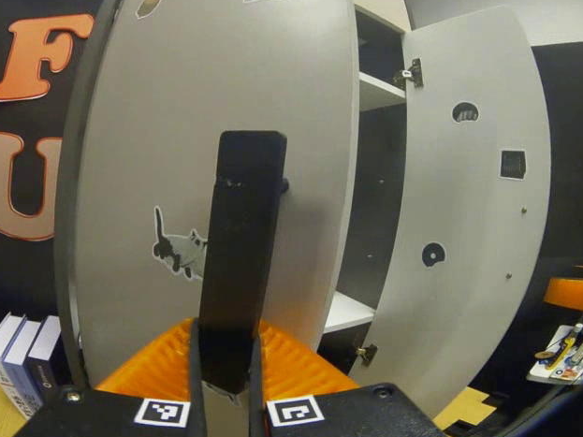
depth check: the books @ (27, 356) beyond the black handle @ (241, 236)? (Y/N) Y
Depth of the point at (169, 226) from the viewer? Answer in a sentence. The point at (169, 226) has a depth from the camera of 15.9 centimeters.
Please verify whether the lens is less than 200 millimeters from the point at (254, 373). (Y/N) Y
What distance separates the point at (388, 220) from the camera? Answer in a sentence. The point at (388, 220) lies at roughly 52.4 centimeters from the camera.
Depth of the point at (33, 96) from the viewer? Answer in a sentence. The point at (33, 96) appears at a camera distance of 46.7 centimeters.
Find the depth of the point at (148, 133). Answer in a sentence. From the viewpoint of this photo, the point at (148, 133) is 16.2 centimeters away.
